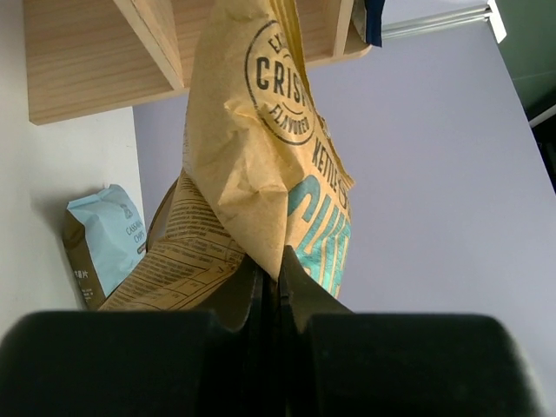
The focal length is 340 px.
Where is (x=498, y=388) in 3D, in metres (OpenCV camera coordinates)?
(0.020, 0.016, 0.030)

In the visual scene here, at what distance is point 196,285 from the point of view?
12.3cm

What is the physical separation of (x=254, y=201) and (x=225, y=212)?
1.0 cm

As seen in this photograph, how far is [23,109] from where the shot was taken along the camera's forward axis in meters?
0.440

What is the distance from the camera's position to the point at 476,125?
818 mm

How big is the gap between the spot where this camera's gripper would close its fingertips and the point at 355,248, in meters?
0.665

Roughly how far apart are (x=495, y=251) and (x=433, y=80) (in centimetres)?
44.1

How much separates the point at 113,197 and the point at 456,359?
0.575m

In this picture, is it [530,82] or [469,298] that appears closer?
[469,298]

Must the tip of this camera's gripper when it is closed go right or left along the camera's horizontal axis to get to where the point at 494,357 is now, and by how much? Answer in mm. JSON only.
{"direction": "right", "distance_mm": 22}

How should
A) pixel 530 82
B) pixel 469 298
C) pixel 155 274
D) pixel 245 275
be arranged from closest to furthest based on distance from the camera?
pixel 245 275
pixel 155 274
pixel 469 298
pixel 530 82

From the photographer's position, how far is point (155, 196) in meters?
0.835

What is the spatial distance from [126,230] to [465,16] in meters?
0.923

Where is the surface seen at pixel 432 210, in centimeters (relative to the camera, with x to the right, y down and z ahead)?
(35.8, -0.3, 78.9)

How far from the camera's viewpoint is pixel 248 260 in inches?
4.79

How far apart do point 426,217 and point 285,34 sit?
29.22 inches

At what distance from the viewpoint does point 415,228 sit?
0.785m

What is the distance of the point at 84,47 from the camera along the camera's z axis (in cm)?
46.2

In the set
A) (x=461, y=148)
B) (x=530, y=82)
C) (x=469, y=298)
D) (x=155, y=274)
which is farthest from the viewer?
(x=530, y=82)

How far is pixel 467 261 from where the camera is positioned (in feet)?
2.510

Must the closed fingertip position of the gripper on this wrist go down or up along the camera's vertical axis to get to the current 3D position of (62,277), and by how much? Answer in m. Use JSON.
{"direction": "down", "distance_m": 0.069}

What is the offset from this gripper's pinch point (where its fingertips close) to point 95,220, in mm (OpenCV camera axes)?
(-245, -8, 303)

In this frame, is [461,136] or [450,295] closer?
[450,295]

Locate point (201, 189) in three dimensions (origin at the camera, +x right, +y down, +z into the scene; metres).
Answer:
(-0.027, -0.008, 0.119)

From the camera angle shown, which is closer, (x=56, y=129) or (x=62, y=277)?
(x=62, y=277)

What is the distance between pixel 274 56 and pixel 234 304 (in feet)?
0.287

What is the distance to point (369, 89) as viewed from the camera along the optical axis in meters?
0.851
